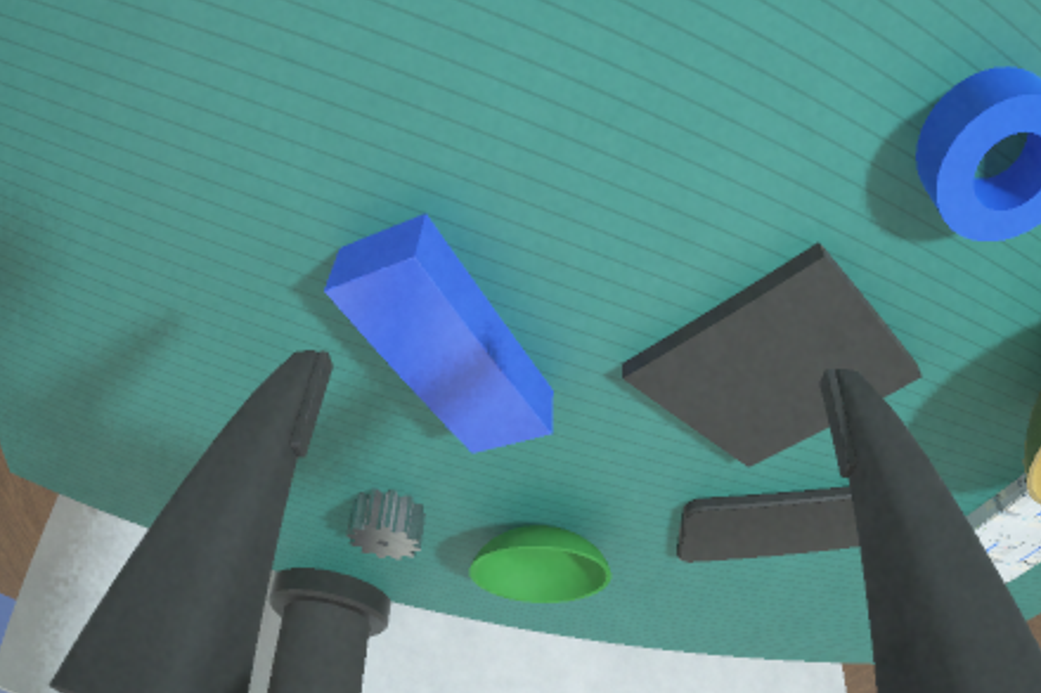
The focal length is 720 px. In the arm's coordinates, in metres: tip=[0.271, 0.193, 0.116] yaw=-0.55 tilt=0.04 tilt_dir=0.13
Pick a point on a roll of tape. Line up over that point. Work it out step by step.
Roll of tape: at (975, 128)
Going straight down, the gripper lands at: (575, 126)
Error right in the picture ≈ 0.124 m
Error up in the picture ≈ 0.017 m
Picture right, in the arm's axes = (cos(yaw), sin(yaw)) = (cos(-0.55), sin(-0.55)) = (0.853, -0.523)
Picture up, in the arm's axes = (-sin(yaw), cos(yaw)) = (0.523, 0.853)
Move = error right × picture right + error up × picture up = 0.124 × (0.853, -0.523) + 0.017 × (0.523, 0.853) = (0.115, -0.050) m
Target = tip + move = (0.271, 0.193) + (0.115, -0.050) = (0.386, 0.143) m
Distance to move = √(0.115² + (-0.050)²) = 0.125 m
Lined up before the move (within 0.02 m)? 0.125 ≥ 0.02, so no
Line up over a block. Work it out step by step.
Block: at (441, 334)
Going straight down, the gripper lands at: (575, 126)
Error right in the picture ≈ -0.046 m
Error up in the picture ≈ -0.070 m
Picture right, in the arm's axes = (cos(yaw), sin(yaw)) = (cos(-0.55), sin(-0.55)) = (0.853, -0.523)
Picture up, in the arm's axes = (-sin(yaw), cos(yaw)) = (0.523, 0.853)
Move = error right × picture right + error up × picture up = -0.046 × (0.853, -0.523) + (-0.070) × (0.523, 0.853) = (-0.076, -0.036) m
Target = tip + move = (0.271, 0.193) + (-0.076, -0.036) = (0.195, 0.157) m
Distance to move = √((-0.076)² + (-0.036)²) = 0.084 m
Lined up before the move (within 0.02 m)? 0.084 ≥ 0.02, so no
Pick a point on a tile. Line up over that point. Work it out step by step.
Tile: at (772, 358)
Going straight down, the gripper lands at: (575, 126)
Error right in the picture ≈ 0.081 m
Error up in the picture ≈ -0.099 m
Picture right, in the arm's axes = (cos(yaw), sin(yaw)) = (cos(-0.55), sin(-0.55)) = (0.853, -0.523)
Picture up, in the arm's axes = (-sin(yaw), cos(yaw)) = (0.523, 0.853)
Move = error right × picture right + error up × picture up = 0.081 × (0.853, -0.523) + (-0.099) × (0.523, 0.853) = (0.017, -0.127) m
Target = tip + move = (0.271, 0.193) + (0.017, -0.127) = (0.288, 0.066) m
Distance to move = √(0.017² + (-0.127)²) = 0.128 m
Lined up before the move (within 0.02 m)? 0.128 ≥ 0.02, so no
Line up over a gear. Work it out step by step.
Gear: at (386, 523)
Going straight down, the gripper lands at: (575, 126)
Error right in the picture ≈ -0.095 m
Error up in the picture ≈ -0.219 m
Picture right, in the arm's axes = (cos(yaw), sin(yaw)) = (cos(-0.55), sin(-0.55)) = (0.853, -0.523)
Picture up, in the arm's axes = (-sin(yaw), cos(yaw)) = (0.523, 0.853)
Move = error right × picture right + error up × picture up = -0.095 × (0.853, -0.523) + (-0.219) × (0.523, 0.853) = (-0.196, -0.137) m
Target = tip + move = (0.271, 0.193) + (-0.196, -0.137) = (0.075, 0.056) m
Distance to move = √((-0.196)² + (-0.137)²) = 0.239 m
Lined up before the move (within 0.02 m)? 0.239 ≥ 0.02, so no
